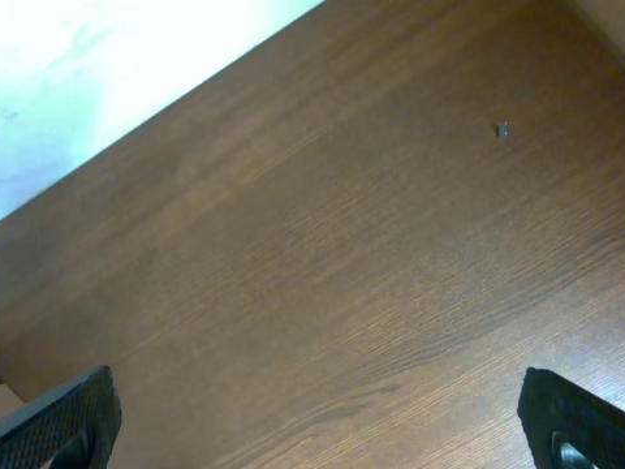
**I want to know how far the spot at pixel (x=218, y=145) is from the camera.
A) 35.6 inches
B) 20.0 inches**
B

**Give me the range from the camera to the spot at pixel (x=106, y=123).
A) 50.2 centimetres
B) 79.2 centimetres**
A

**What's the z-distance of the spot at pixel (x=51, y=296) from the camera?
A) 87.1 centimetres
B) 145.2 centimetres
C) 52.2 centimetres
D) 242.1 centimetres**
C

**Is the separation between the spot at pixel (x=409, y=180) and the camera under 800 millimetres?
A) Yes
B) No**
A

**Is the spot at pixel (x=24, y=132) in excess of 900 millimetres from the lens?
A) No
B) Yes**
A

